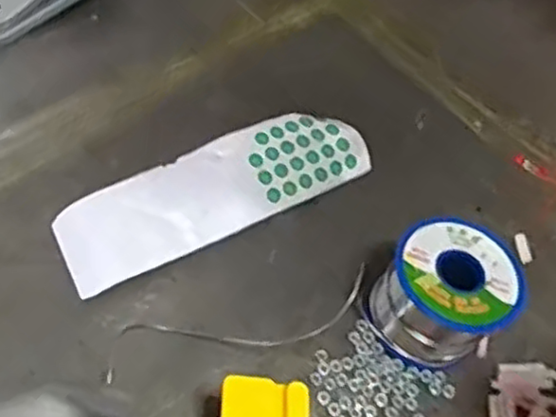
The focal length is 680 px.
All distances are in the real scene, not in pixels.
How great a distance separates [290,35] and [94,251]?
252 millimetres

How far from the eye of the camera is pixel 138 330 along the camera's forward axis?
1.318ft

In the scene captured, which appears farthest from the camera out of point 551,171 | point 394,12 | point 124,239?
point 394,12

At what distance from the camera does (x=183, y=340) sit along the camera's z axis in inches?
15.87

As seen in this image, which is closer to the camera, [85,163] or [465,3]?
[85,163]

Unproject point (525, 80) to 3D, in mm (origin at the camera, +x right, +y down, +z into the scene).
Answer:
(188, -103, 580)

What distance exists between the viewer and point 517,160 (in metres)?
0.53

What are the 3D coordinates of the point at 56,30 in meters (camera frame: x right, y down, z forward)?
(-0.177, -0.143, 0.515)

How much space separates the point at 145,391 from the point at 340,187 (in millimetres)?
194

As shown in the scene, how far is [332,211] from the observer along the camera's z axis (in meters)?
0.48

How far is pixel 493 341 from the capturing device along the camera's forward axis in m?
0.45

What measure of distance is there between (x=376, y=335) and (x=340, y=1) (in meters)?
0.29

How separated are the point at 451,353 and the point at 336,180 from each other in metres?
0.13

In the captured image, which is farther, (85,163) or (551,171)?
(551,171)

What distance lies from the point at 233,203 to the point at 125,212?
0.07 meters

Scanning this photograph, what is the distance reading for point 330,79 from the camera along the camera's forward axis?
538 mm

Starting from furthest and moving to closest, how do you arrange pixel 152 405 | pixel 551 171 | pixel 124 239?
pixel 551 171 > pixel 124 239 > pixel 152 405

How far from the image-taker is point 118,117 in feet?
1.60

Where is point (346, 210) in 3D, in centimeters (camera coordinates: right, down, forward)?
(4.3, 0.1, 47.9)

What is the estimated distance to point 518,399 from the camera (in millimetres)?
431

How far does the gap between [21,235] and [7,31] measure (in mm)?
177

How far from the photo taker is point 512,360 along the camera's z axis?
44.5 cm

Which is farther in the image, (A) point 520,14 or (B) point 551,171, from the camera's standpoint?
(A) point 520,14
